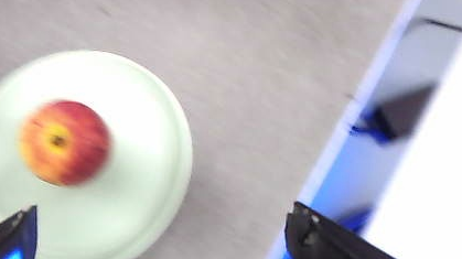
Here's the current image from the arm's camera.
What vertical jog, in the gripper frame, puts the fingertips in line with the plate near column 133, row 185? Down 0.132m.
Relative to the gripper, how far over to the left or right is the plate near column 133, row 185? Left 0.025m.
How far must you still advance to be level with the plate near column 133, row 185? 0.268m.
